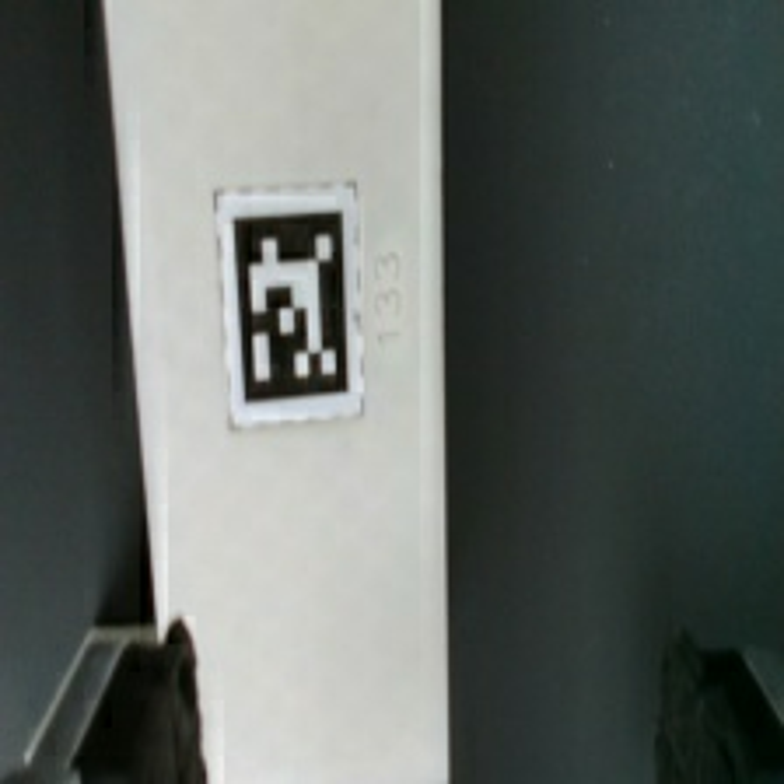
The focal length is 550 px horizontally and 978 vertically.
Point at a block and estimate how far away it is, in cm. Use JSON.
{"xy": [299, 421], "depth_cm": 10.7}
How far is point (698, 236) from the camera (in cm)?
14.2
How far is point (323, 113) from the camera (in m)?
0.100
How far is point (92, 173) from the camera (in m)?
0.126
